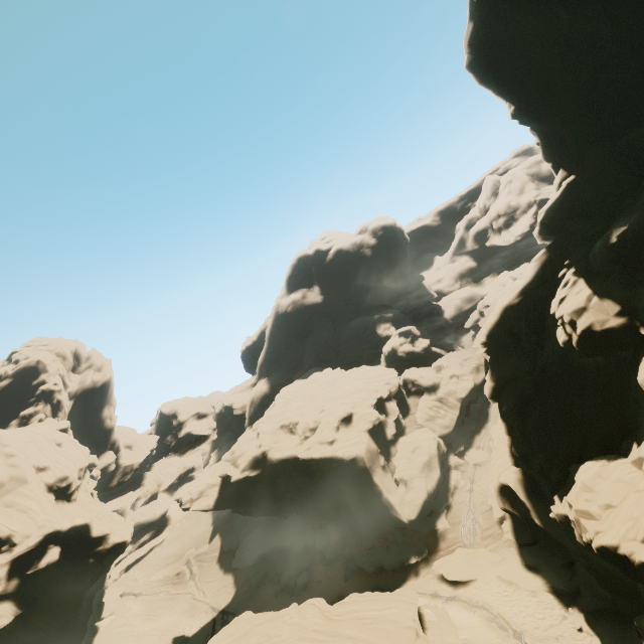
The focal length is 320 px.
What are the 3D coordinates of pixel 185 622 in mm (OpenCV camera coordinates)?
(-19928, 43900, 47062)

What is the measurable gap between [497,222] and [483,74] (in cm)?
6650

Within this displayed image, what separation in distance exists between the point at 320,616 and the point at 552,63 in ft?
114

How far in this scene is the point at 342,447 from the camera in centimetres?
3928

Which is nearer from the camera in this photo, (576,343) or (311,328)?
(576,343)

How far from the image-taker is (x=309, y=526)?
4572cm

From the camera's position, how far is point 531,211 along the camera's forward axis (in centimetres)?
6600

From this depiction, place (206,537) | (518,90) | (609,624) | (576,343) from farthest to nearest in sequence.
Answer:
1. (206,537)
2. (609,624)
3. (518,90)
4. (576,343)

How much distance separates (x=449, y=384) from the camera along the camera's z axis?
47250mm

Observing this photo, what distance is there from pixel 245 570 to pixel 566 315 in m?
55.7

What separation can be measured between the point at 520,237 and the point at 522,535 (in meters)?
58.9

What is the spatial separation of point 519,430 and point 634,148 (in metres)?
18.0

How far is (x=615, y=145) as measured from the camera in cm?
1588

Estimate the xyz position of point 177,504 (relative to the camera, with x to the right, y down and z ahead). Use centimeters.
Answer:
(-3557, 4499, 7931)

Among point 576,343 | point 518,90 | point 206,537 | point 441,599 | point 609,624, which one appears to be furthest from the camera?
point 206,537

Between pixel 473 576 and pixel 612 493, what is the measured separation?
18.6 m

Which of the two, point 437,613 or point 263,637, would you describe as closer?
point 263,637

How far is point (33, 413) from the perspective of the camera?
56312mm

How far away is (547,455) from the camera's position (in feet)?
69.6

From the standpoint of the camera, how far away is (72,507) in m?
43.0

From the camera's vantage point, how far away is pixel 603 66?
49.7ft

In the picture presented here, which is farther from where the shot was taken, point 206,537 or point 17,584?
point 206,537

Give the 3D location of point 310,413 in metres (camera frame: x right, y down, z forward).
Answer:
(-1.70, 13.40, 47.38)
